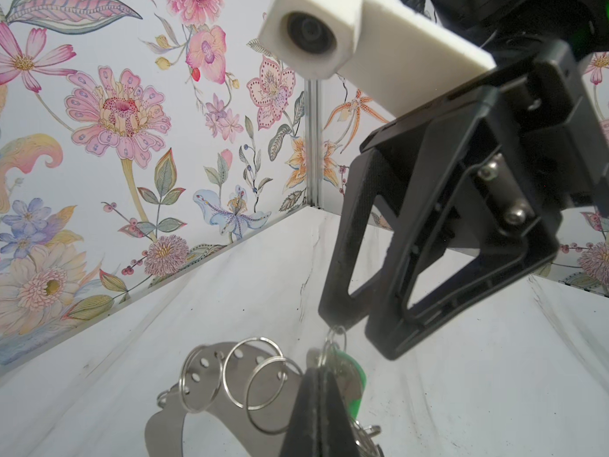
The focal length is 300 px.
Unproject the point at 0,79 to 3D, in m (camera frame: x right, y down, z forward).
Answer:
(-0.377, -0.174, 0.384)

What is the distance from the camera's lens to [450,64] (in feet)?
0.352

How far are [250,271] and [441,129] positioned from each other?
542 mm

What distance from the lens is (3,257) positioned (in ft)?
1.411

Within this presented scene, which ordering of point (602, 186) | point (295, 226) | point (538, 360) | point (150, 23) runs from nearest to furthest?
point (602, 186)
point (538, 360)
point (150, 23)
point (295, 226)

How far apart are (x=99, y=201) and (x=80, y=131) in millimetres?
103

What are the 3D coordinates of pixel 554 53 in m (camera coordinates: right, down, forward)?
(0.081, -0.053, 0.091)

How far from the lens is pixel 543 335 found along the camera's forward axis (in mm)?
439

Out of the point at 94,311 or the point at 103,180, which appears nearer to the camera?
the point at 103,180

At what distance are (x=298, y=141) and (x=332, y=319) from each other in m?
0.771

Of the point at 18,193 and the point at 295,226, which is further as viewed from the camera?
the point at 295,226

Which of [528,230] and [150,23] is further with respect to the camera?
[150,23]

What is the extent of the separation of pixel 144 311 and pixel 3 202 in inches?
9.25

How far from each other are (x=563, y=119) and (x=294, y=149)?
30.51 inches

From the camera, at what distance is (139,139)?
0.524 metres

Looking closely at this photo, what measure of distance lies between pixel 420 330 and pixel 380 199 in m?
0.064

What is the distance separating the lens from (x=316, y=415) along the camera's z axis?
0.075 m

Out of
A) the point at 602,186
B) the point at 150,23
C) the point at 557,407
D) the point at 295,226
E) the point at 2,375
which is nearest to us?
the point at 602,186

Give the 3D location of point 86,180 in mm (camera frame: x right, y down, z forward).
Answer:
(-340, -71, 481)

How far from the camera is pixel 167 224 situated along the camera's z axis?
605 mm

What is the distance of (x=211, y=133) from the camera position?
62.9 centimetres

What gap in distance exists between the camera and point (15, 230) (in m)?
0.433

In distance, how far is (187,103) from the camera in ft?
1.875
